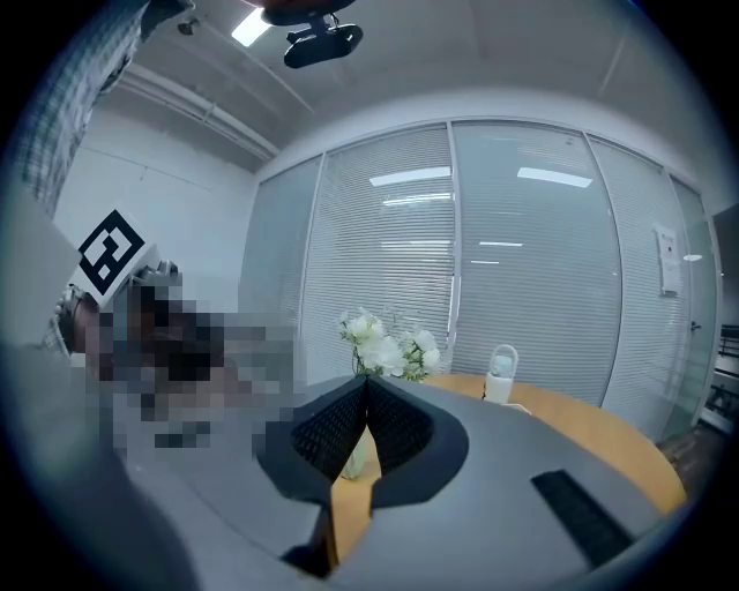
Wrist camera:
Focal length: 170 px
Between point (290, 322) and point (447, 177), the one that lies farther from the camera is point (290, 322).
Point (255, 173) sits one hundred eighty-seven centimetres from the camera.
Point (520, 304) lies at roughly seventy-three centimetres from the camera.
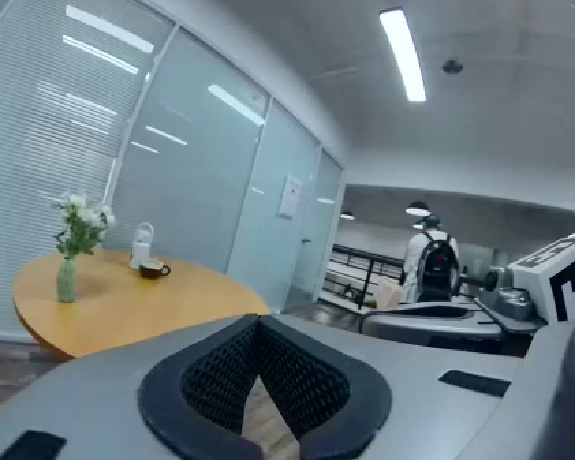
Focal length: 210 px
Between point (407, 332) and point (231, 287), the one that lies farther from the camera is point (231, 287).
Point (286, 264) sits two hundred fifty-four centimetres from the camera.
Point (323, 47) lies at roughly two hundred eighteen centimetres from the camera.
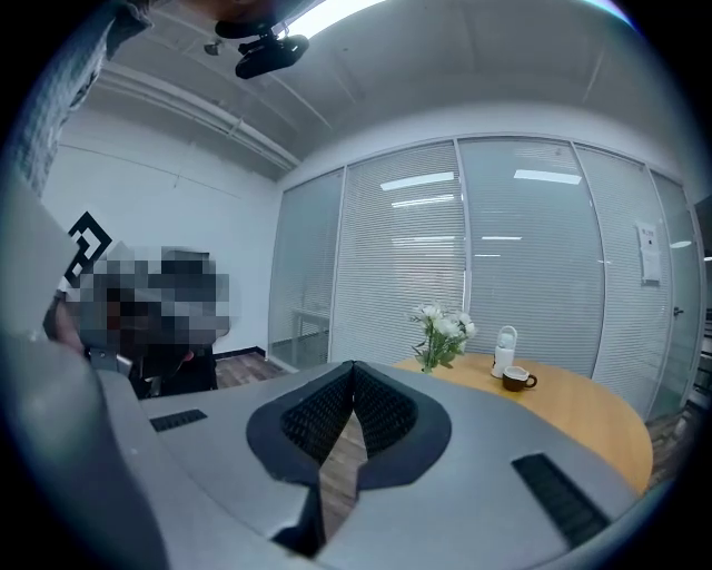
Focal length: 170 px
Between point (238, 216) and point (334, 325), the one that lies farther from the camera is point (238, 216).
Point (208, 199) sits one hundred fifty-two centimetres from the camera.
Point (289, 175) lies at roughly two hundred eleven centimetres from the camera.
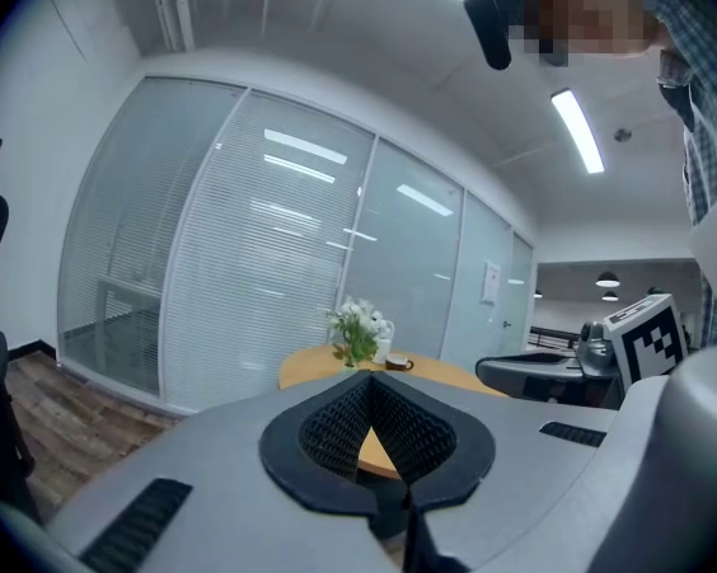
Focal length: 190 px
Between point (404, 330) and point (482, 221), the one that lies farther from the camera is point (482, 221).
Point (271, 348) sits one hundred thirteen centimetres from the camera.
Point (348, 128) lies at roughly one hundred twenty-four centimetres from the camera.
